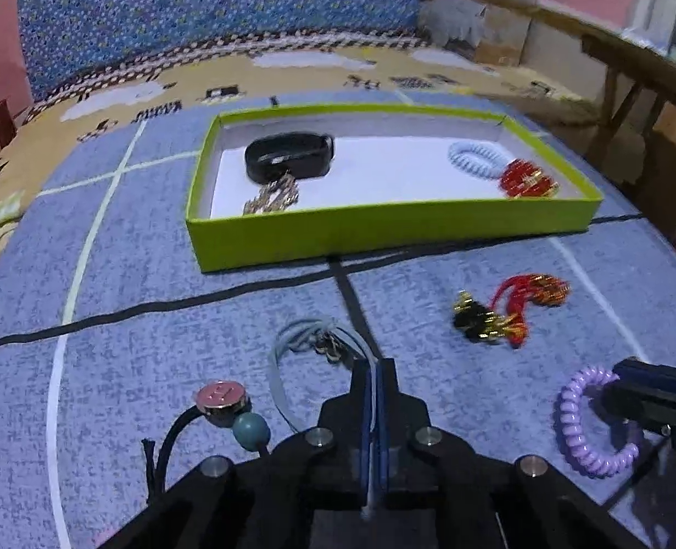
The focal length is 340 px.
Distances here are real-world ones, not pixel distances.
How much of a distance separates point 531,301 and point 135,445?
8.08 inches

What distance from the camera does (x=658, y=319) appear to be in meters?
0.155

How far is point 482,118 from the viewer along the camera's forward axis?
290 millimetres

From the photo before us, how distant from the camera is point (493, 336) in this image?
0.145 meters

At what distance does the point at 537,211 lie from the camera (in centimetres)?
18.5

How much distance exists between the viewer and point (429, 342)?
146 mm

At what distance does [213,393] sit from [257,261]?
0.242ft

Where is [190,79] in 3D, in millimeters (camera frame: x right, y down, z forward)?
(-379, -483, 685)

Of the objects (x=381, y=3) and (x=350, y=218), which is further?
(x=381, y=3)

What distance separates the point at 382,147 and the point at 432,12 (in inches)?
52.44

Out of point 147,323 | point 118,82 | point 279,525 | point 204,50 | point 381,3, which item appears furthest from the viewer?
point 381,3

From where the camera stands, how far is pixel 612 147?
698 mm

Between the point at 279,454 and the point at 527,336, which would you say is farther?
the point at 527,336

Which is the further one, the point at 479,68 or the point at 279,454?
the point at 479,68

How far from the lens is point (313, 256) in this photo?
0.576ft

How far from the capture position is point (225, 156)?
0.838ft

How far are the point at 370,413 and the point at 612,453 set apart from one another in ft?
0.407

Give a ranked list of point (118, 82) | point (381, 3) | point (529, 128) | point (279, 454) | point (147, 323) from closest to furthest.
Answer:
point (279, 454) → point (147, 323) → point (529, 128) → point (118, 82) → point (381, 3)

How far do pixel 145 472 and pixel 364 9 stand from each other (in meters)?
1.567

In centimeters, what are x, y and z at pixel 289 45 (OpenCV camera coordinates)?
(-18.6, -78.5, 96.6)

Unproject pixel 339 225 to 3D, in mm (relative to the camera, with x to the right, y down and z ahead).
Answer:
(1, -24, 164)

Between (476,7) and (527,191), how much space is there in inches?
46.56

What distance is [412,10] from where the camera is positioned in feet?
3.743
